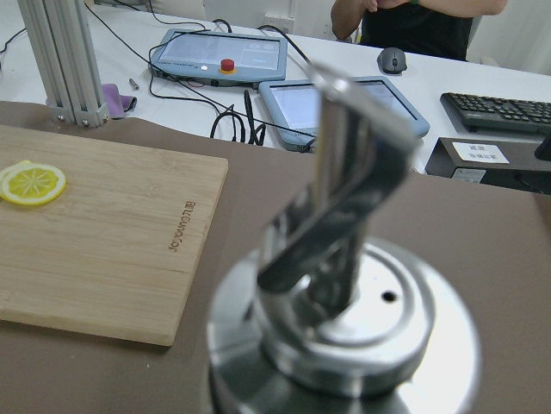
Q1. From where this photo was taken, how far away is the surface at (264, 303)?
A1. 14.9 cm, roughly.

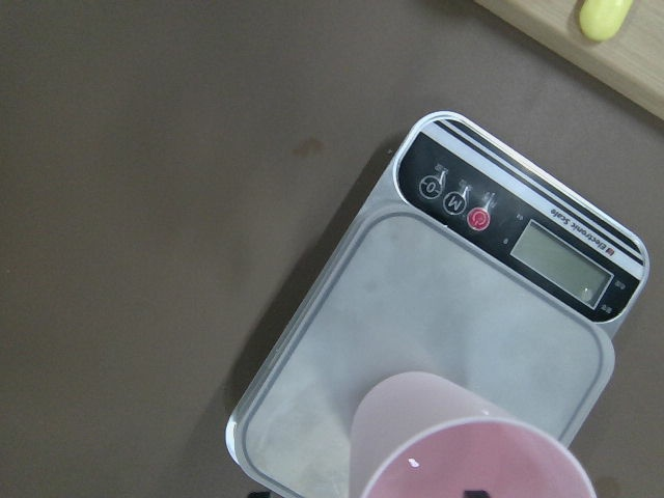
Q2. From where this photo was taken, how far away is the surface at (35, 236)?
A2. 24.3 cm, roughly.

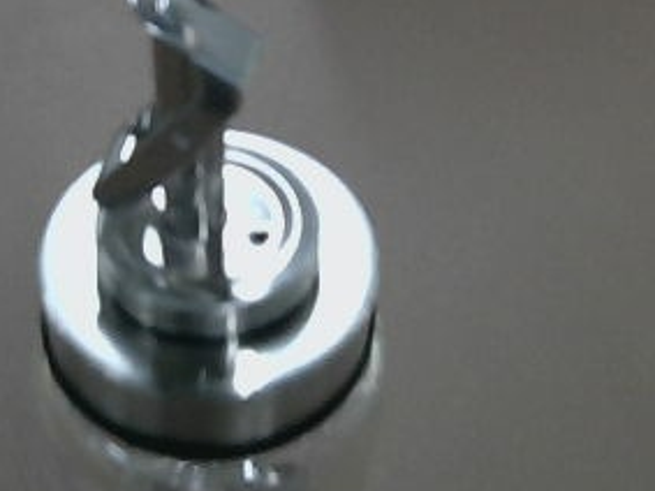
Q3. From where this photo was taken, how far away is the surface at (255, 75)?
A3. 41.3 cm, roughly.

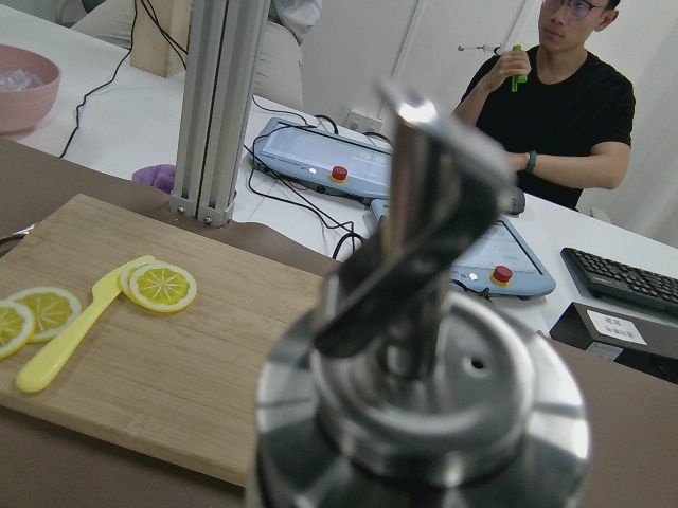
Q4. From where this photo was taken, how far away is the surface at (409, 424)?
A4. 12.9 cm, roughly.

